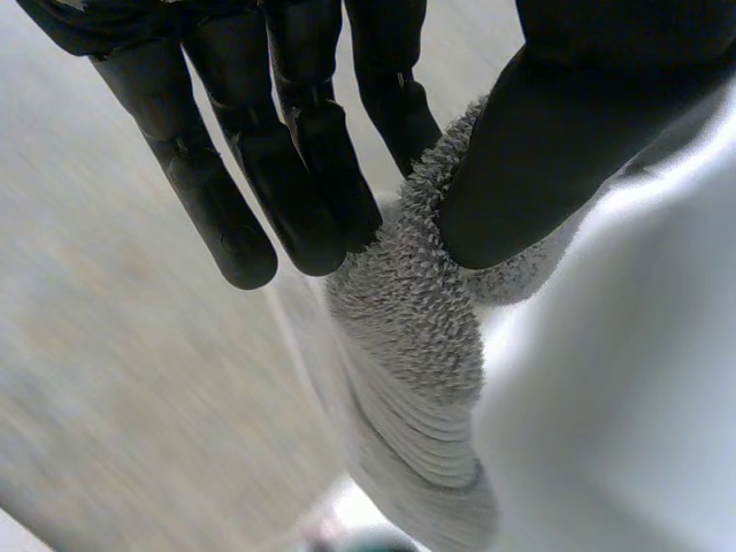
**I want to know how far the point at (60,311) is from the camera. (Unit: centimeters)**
About 56.6 centimeters.

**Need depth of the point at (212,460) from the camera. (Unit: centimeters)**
About 59.4 centimeters.

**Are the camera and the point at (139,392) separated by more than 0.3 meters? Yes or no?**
Yes.

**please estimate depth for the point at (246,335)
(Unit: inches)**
About 23.8 inches.

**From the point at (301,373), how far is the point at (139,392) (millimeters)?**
About 209 millimeters.

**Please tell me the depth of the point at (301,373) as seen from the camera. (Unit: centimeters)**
About 61.6 centimeters.

